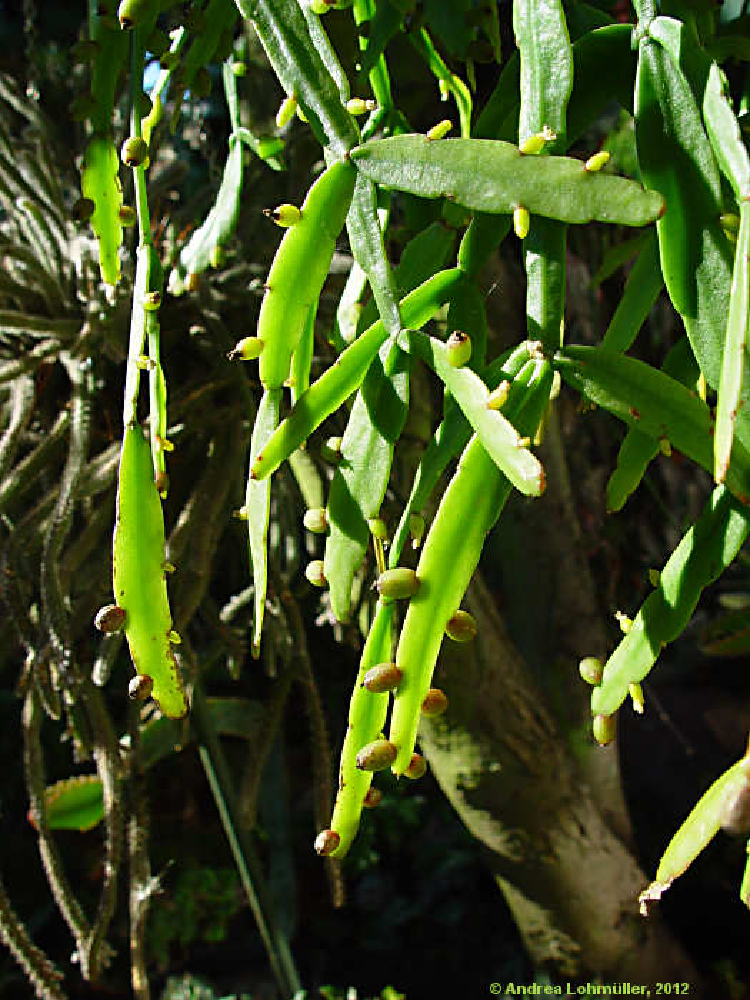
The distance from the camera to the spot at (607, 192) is 42.8 centimeters.
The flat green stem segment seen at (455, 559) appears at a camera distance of 43.3 centimeters.
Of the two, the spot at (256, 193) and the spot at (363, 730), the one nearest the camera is the spot at (363, 730).
